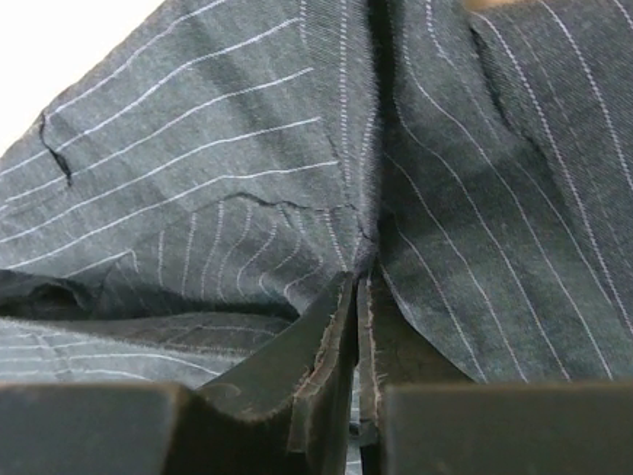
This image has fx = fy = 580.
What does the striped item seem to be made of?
Woven fabric
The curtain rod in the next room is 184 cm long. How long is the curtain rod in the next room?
184 cm
The surface at column 462, row 280 vs the surface at column 213, row 212, which is nearer the lens?
The surface at column 462, row 280 is the nearer one.
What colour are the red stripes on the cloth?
The stripes on the cloth aren't red; they are white or pale.
How far does the camera sit from the fabric at column 202, row 175? (in millimetres) A rough figure will do.
Close to 191 mm.
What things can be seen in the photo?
A striped piece of clothing or cloth and the dark jaws of a gripper are in view on a pale surface.
